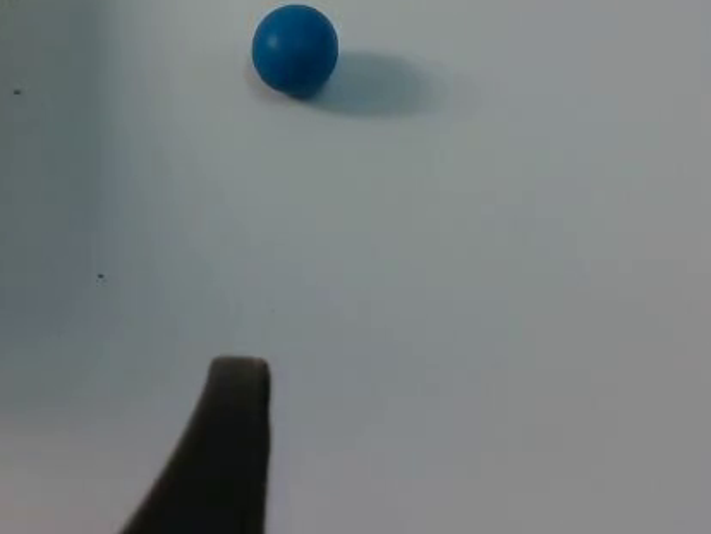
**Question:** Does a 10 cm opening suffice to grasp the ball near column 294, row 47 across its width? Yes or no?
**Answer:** yes

